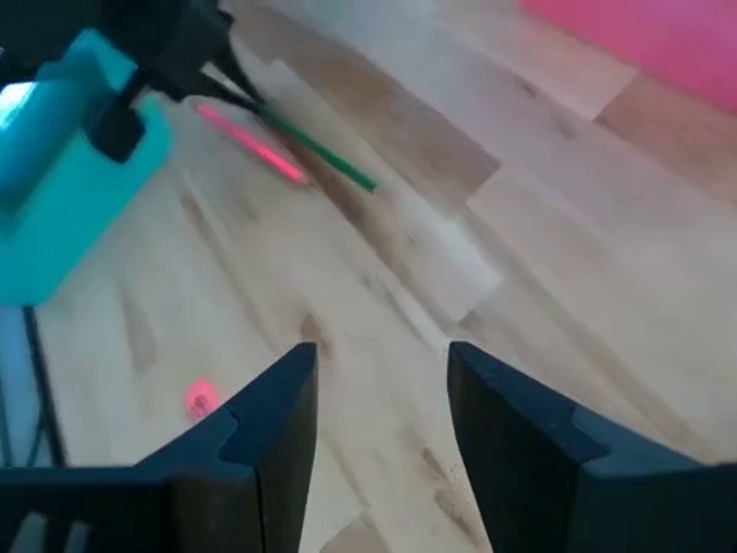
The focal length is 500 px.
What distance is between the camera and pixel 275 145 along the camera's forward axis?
385 millimetres

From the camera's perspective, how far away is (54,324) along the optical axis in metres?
0.474

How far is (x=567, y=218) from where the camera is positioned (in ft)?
0.843

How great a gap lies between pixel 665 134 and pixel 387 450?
210 millimetres

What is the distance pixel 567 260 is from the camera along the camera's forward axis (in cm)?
25.1

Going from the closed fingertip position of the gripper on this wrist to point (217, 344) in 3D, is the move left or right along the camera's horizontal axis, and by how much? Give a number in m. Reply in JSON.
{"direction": "left", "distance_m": 0.113}

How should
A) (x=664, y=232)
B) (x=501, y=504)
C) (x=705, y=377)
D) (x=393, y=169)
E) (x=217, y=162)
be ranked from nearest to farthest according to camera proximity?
(x=501, y=504) < (x=705, y=377) < (x=664, y=232) < (x=393, y=169) < (x=217, y=162)

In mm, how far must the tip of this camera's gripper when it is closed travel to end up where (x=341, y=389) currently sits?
190

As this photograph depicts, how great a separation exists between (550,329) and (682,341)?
0.053 metres

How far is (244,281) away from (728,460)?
28.7 centimetres

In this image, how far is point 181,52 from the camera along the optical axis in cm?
28.7

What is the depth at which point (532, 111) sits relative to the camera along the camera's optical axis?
28.4 centimetres

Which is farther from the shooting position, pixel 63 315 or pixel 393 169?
pixel 63 315

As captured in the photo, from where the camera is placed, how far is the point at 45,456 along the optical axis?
1.361 feet

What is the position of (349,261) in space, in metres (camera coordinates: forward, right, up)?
(0.316, -0.013, 0.009)

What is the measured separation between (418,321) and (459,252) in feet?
0.147

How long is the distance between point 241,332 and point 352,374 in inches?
3.82

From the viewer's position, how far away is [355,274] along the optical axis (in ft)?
1.022

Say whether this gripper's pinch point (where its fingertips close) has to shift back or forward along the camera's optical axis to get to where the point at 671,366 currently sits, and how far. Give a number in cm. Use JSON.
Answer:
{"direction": "forward", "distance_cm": 10.7}

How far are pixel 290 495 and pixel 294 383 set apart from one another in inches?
0.68

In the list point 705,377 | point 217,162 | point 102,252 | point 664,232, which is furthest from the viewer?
point 102,252

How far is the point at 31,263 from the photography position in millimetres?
458

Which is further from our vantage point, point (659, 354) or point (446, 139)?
point (446, 139)

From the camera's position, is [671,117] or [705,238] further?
[671,117]

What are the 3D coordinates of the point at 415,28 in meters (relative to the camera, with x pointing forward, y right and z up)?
(0.346, 0.032, 0.172)

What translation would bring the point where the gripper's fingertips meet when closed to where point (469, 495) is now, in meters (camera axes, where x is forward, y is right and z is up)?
(0.131, 0.044, -0.086)

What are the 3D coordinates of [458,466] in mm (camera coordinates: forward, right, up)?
(247, 44, -93)
